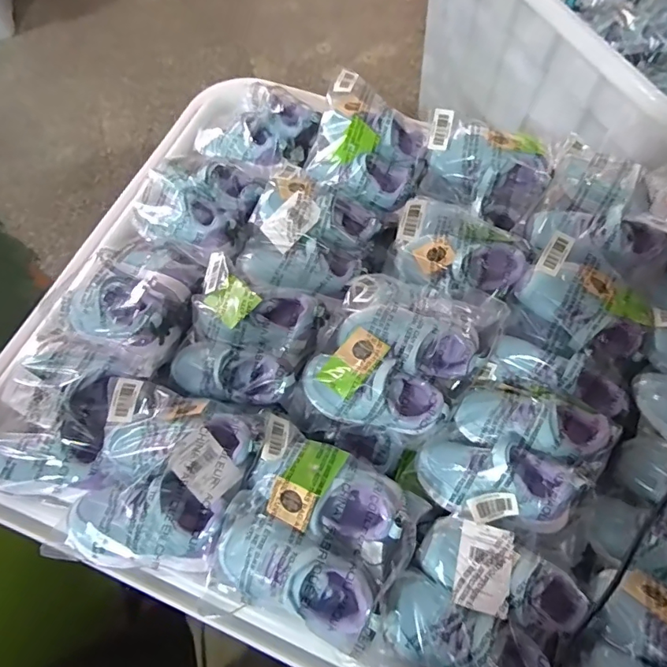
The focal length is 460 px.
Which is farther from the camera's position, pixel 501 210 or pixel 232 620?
pixel 501 210

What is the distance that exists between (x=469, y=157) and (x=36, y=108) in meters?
1.813

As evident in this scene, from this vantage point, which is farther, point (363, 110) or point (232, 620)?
point (363, 110)

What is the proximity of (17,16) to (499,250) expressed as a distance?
2613 mm

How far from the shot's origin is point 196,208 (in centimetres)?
61.6

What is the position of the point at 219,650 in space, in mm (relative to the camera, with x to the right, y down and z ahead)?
(-138, 385, 555)

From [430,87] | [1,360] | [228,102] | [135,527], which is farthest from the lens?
[430,87]

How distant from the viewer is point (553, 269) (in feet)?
1.753

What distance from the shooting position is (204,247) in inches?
24.19

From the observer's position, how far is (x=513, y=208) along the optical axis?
0.603 meters

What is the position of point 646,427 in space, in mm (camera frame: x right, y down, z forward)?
(360, 109, 527)

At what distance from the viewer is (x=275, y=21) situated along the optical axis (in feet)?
7.486

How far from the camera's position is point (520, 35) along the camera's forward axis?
1059 millimetres

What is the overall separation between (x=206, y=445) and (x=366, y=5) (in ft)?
8.626

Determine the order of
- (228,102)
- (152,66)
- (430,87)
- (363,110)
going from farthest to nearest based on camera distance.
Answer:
(152,66)
(430,87)
(228,102)
(363,110)

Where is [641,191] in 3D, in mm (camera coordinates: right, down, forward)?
(388, -179, 576)

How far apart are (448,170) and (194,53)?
172.1 centimetres

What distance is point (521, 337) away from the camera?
1.884 ft

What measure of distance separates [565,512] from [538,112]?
3.222ft

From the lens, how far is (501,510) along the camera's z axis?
0.475m

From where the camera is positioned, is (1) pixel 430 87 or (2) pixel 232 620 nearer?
(2) pixel 232 620

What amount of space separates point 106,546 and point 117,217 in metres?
0.469

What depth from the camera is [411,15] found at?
2.071 meters
